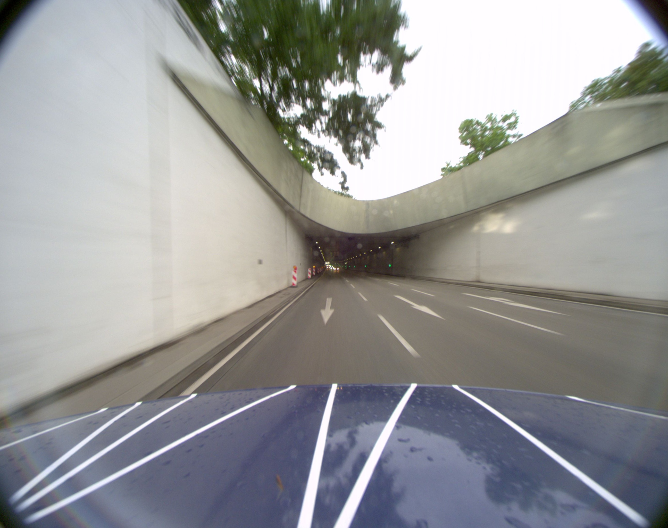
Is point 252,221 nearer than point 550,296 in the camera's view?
Yes

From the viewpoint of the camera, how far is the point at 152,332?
4.00 meters

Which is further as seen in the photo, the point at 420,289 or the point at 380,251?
the point at 380,251

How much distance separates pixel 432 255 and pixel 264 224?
709 inches

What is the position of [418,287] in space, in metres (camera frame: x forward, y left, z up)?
(16.48, -5.82, -1.44)

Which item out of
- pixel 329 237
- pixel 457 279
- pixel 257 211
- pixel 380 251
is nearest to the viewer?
pixel 257 211

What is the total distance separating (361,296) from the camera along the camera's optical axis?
483 inches

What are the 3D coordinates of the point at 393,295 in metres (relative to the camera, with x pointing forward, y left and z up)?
(12.50, -3.13, -1.56)

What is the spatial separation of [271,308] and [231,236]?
3.09 metres

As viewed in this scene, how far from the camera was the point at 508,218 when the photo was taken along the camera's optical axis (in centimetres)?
1341

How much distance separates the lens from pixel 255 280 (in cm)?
921

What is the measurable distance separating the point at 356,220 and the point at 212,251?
20632mm

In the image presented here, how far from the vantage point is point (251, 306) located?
28.4 feet

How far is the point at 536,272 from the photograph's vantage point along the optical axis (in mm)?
11577

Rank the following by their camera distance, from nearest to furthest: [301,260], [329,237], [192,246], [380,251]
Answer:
[192,246]
[301,260]
[329,237]
[380,251]

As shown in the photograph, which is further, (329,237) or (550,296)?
(329,237)

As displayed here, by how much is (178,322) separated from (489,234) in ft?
55.3

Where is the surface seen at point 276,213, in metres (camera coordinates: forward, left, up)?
(12.88, 3.21, 2.91)

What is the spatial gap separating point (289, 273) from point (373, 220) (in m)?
13.0

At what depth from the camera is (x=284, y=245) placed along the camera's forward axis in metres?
14.8

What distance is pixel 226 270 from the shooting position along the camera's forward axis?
6784mm

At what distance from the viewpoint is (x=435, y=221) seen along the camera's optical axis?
19.1 meters

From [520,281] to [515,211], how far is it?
3867 mm
